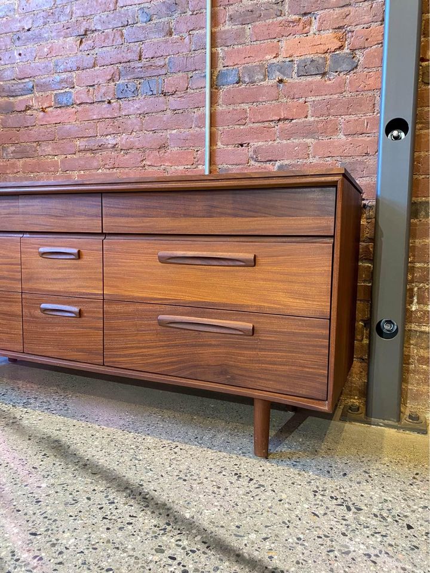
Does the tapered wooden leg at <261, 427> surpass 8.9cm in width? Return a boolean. False
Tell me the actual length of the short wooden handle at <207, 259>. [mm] From one end to the other, the short wooden handle at <207, 259> is roughly 255mm.
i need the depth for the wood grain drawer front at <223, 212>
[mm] Relative to the camera, the wood grain drawer front at <223, 212> sits at a depth of 1423mm.
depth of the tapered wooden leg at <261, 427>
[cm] Measured from the camera, the tapered wooden leg at <261, 427> is 147.6cm away.
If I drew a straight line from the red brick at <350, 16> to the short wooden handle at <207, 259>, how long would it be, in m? The red brick at <350, 16> and the short wooden handle at <207, 259> sit about 0.911m from each other.
